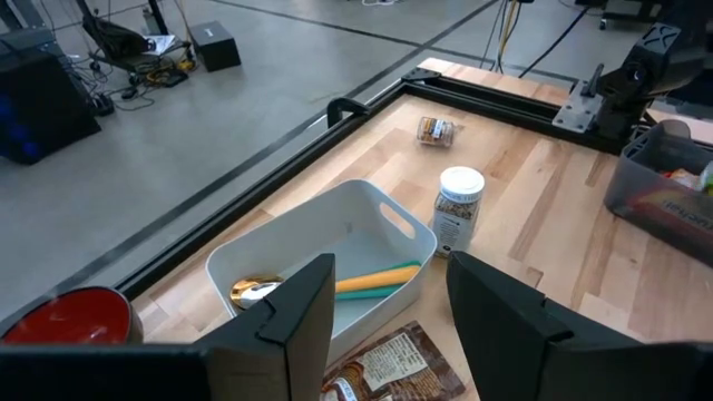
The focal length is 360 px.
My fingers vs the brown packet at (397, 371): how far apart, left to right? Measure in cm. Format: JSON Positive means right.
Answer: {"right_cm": 2.4}
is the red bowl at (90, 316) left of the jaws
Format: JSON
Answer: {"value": true}
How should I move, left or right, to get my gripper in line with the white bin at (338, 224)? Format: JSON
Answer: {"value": "left"}
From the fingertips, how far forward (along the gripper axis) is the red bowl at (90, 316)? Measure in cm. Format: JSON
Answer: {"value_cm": 18.7}
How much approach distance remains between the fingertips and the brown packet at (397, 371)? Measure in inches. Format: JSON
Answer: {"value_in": 6.4}
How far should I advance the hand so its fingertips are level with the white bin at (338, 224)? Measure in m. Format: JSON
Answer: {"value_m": 0.307}
